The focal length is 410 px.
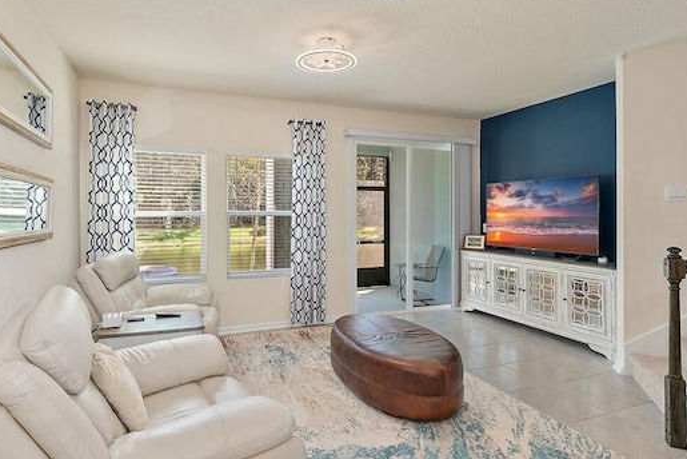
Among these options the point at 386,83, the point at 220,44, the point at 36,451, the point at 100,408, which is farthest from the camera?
the point at 386,83

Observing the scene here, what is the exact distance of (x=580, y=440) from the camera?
8.48 ft

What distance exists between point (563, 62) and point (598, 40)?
0.47m

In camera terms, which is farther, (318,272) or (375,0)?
(318,272)

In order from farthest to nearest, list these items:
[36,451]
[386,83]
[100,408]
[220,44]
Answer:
[386,83], [220,44], [100,408], [36,451]

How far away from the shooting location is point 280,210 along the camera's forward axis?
4.79m

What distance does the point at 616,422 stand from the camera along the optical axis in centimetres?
284

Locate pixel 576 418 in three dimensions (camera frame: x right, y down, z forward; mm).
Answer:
(1524, 1237, 2873)

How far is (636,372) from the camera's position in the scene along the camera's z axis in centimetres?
349

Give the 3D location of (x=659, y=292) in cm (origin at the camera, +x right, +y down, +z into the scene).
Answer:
(259, 51, 360)

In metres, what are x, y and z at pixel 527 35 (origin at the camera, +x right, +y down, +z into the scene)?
(1.36, -1.45, 3.08)

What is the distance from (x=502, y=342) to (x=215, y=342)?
3.24 metres

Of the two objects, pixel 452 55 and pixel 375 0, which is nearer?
pixel 375 0

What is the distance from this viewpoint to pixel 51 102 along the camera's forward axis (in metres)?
2.70

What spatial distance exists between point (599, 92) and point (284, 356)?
13.7 ft

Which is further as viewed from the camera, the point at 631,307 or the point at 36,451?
the point at 631,307

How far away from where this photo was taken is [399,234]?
5644 millimetres

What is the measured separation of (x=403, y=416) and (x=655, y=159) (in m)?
2.91

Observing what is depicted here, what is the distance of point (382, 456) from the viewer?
7.66 ft

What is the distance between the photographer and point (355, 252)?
5.15 m

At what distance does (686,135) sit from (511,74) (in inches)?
57.2

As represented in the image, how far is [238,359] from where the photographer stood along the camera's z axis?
368cm

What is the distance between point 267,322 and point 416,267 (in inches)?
86.3
